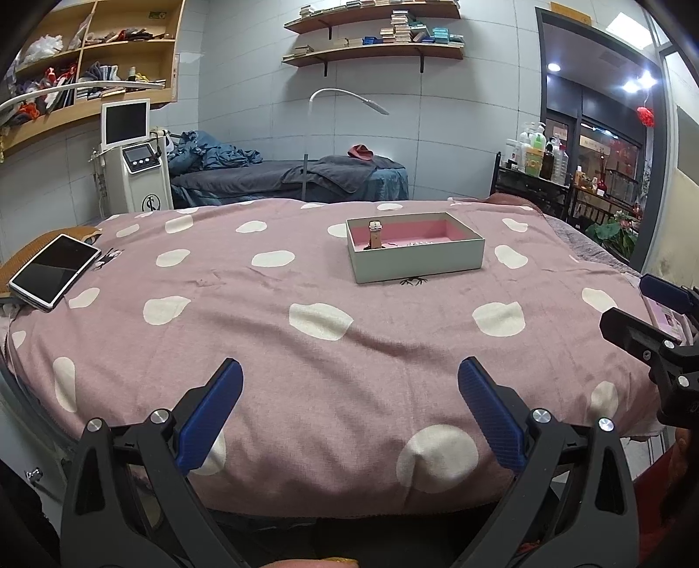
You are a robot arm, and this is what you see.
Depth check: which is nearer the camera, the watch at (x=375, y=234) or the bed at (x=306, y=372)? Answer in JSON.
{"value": "bed"}
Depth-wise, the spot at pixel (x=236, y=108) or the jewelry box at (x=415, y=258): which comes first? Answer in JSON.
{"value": "jewelry box at (x=415, y=258)"}
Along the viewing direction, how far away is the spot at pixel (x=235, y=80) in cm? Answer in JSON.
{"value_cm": 179.0}
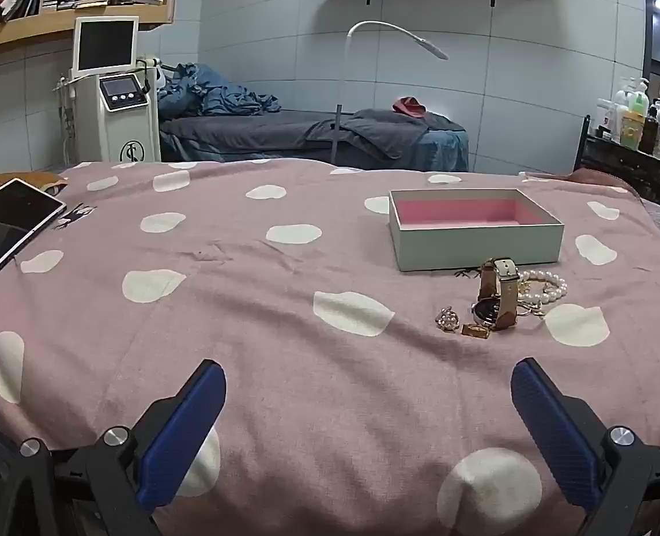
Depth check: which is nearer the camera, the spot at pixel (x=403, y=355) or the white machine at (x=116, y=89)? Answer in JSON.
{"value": "spot at pixel (x=403, y=355)"}
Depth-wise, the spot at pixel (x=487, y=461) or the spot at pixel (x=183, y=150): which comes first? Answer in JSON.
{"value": "spot at pixel (x=487, y=461)"}
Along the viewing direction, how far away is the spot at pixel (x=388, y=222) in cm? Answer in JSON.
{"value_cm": 49.8}
